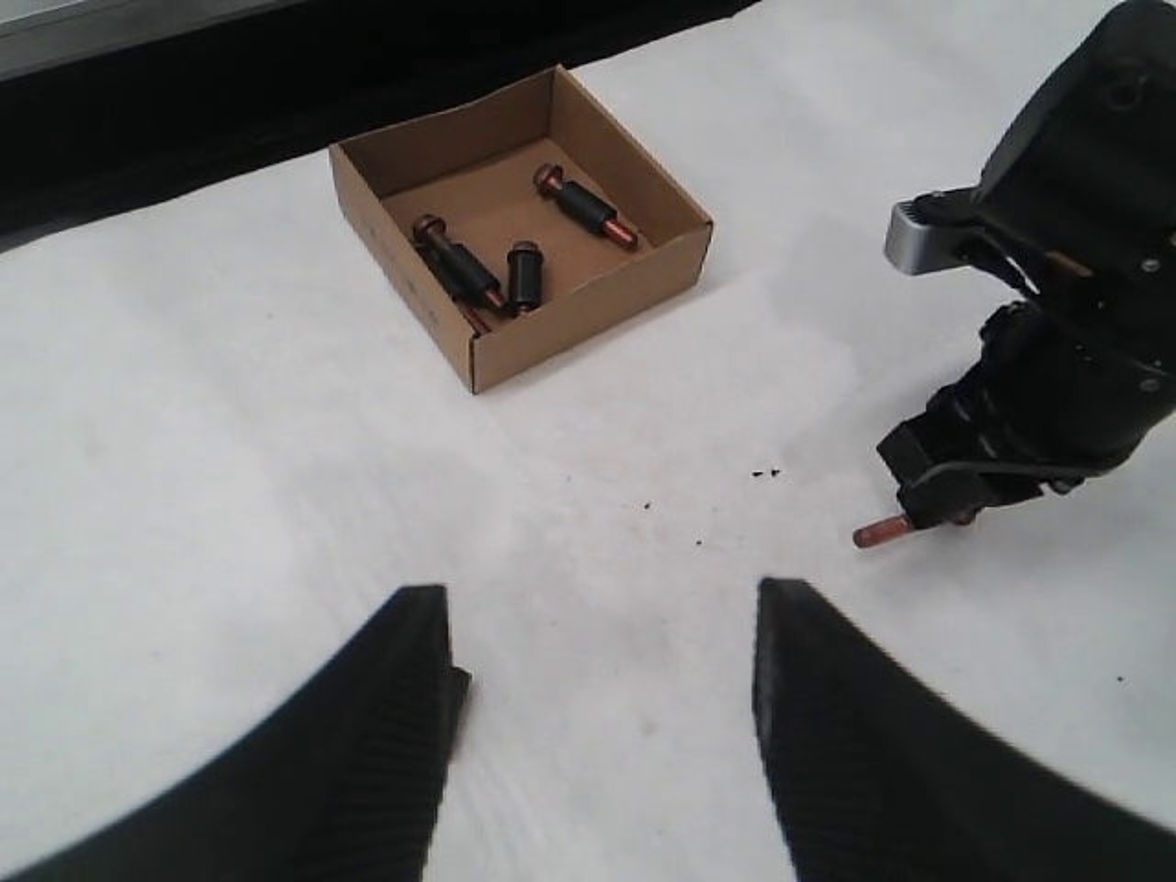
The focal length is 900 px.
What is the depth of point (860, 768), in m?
0.079
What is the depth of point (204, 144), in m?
0.560
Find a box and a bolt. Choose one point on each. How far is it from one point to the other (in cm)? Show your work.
Box: pixel (588, 296), depth ~ 45.2 cm
Bolt: pixel (882, 533), depth ~ 41.6 cm
Offset across the image ~ 17.6 cm
Depth offset = 45.2 - 41.6 = 3.6 cm
Total distance = sqrt(offset across the image**2 + depth offset**2) = sqrt(17.6**2 + 3.6**2) = 18.0 cm
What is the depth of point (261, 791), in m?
0.072
